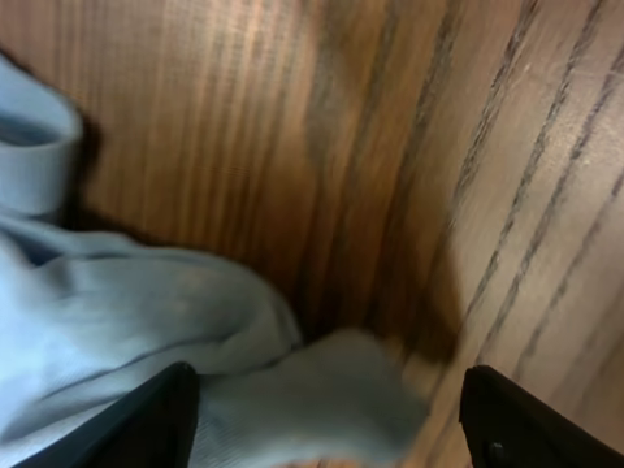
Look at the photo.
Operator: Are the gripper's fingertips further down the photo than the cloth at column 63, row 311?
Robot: yes
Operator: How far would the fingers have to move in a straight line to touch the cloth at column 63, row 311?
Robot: 61 mm
